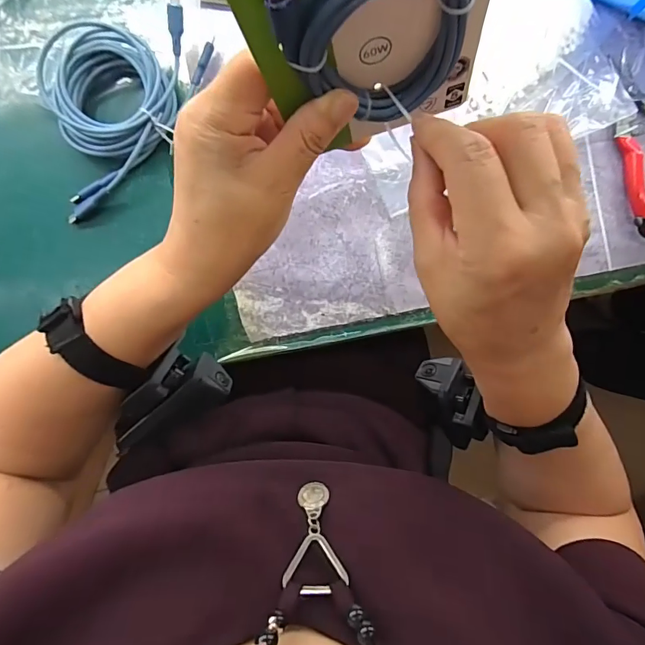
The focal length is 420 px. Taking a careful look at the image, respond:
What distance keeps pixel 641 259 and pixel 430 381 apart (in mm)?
255

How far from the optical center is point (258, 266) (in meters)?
0.355

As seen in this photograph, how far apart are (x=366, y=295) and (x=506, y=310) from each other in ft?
0.632

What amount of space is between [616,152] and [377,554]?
38.5cm

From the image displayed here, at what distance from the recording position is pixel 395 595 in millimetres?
201

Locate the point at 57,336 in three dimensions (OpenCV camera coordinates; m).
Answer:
(-0.142, 0.007, 0.243)

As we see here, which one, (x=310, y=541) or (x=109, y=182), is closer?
(x=310, y=541)

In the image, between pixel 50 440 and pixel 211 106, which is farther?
pixel 50 440

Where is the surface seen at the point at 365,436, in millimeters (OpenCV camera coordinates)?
(41, 103, 384)

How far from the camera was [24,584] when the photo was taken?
179 mm

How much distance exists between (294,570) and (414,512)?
0.070 meters

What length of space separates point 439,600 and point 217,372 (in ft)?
0.582

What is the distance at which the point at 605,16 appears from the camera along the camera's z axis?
1.134 feet

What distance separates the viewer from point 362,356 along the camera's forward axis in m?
0.488

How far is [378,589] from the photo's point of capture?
0.672 feet

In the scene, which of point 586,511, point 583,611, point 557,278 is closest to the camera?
point 557,278

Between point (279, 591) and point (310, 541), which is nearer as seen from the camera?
point (279, 591)

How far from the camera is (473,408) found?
268 mm

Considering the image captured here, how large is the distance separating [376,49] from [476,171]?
0.248ft

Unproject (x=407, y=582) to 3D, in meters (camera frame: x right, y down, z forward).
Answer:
(0.042, 0.125, 0.205)

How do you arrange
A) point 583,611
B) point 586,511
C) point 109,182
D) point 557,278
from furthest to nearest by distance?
point 109,182
point 586,511
point 583,611
point 557,278

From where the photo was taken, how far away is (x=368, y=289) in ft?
1.170

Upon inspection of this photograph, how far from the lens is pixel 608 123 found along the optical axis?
0.348 metres
